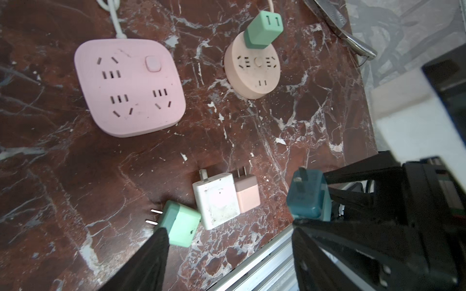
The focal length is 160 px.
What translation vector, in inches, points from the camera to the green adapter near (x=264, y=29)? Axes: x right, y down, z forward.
[1.8, -6.0, 9.1]
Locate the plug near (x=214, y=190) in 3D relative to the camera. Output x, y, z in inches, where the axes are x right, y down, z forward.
[-0.9, 2.2, 8.6]
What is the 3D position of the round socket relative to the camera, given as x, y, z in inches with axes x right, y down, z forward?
[1.3, -4.8, 10.6]
